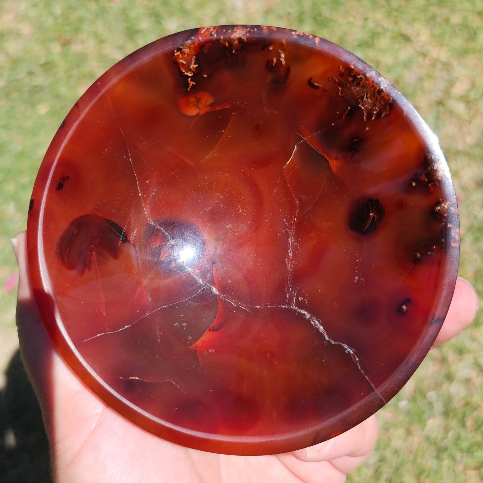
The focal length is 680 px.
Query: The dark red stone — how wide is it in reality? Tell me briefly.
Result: Around 123 millimeters, I'd say.
